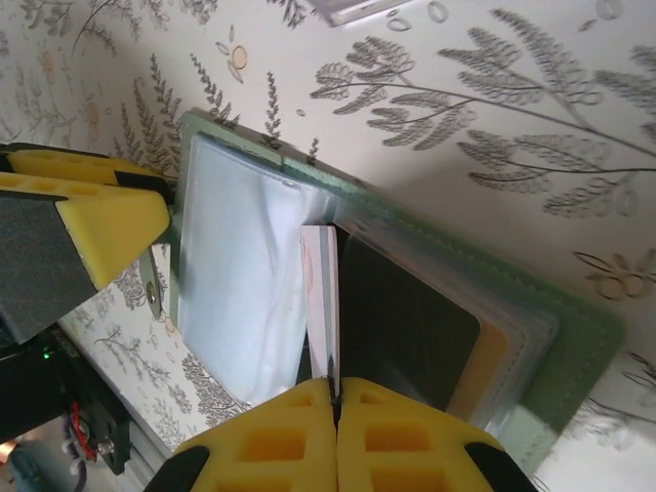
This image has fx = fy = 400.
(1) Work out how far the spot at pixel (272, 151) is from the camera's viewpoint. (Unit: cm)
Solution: 14
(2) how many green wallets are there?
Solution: there's one green wallet.
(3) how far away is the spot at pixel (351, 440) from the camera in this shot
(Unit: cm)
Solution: 6
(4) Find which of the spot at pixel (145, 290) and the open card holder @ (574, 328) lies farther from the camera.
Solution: spot at pixel (145, 290)
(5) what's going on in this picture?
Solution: a yellow and black gripper is holding a thin, pale strip over an open green wallet with clear pockets, on a white surface printed with leaves and flowers.
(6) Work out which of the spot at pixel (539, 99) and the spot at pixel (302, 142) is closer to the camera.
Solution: spot at pixel (539, 99)
